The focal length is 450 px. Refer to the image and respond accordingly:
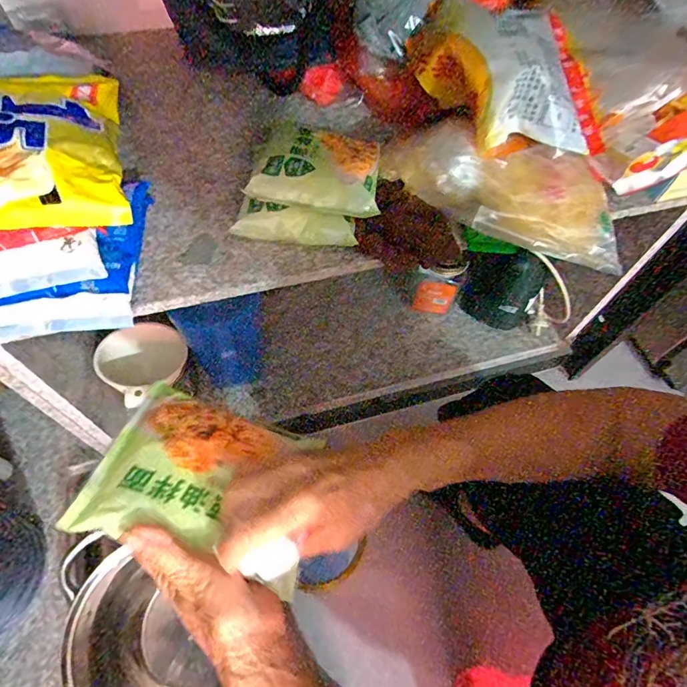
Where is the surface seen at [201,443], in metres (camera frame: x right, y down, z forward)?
(-0.111, 0.078, 0.354)

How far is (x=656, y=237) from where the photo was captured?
632 millimetres

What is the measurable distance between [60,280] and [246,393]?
0.412 meters

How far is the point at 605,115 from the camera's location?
0.476 m

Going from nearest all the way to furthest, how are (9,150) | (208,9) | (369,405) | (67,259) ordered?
(9,150)
(67,259)
(208,9)
(369,405)

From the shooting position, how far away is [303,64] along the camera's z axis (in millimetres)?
595

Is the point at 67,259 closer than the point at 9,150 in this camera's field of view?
No

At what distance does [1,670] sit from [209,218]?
0.629 m

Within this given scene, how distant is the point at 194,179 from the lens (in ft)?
1.764

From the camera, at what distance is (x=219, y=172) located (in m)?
0.544

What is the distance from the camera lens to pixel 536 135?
458 millimetres

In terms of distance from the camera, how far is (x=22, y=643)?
1.928 ft

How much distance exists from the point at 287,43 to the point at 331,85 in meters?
0.073

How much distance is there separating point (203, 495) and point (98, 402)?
1.254ft

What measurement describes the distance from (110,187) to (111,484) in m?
0.224

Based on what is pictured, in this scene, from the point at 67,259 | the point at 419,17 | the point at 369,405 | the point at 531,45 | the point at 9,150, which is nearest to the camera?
the point at 9,150

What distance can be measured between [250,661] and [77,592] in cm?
38.7

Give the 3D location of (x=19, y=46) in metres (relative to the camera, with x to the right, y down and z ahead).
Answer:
(-0.377, -0.346, 0.527)

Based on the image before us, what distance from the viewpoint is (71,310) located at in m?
0.414

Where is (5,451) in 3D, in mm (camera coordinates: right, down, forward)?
(-514, 164, 686)

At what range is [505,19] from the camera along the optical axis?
1.546ft

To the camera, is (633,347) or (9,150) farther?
(633,347)

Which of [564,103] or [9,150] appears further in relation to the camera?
[564,103]
